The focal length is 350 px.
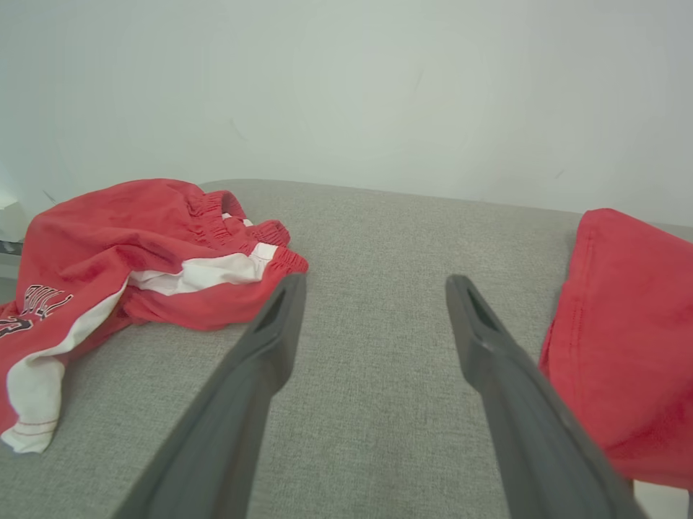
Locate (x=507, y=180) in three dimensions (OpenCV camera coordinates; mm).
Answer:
(291, -144, 618)

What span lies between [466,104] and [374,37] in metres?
0.180

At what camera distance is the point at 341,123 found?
0.614 metres

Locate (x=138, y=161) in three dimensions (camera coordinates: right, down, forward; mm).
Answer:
(-414, -197, 709)

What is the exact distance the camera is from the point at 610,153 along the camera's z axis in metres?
0.567

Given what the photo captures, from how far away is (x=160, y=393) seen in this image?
20.7 cm

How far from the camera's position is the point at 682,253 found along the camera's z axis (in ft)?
0.976

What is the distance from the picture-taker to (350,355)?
226 mm

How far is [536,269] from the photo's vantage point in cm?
30.5

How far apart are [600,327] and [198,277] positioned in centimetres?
27.8

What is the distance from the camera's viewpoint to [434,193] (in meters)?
0.650

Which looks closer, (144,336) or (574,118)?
(144,336)

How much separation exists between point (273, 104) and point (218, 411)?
63.4cm

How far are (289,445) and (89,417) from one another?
11.8cm

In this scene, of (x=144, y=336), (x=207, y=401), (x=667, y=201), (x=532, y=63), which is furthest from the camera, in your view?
(x=667, y=201)

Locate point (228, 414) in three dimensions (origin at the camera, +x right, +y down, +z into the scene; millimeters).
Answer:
(-23, 30, 66)

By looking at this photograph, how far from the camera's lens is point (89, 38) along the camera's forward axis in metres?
0.602

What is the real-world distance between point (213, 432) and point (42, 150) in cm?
93.3

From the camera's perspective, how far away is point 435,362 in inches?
8.70

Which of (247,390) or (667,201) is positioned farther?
(667,201)

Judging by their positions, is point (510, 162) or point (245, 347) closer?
point (245, 347)

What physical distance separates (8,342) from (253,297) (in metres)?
0.151

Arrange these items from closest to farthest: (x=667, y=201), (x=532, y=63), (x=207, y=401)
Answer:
(x=207, y=401), (x=532, y=63), (x=667, y=201)
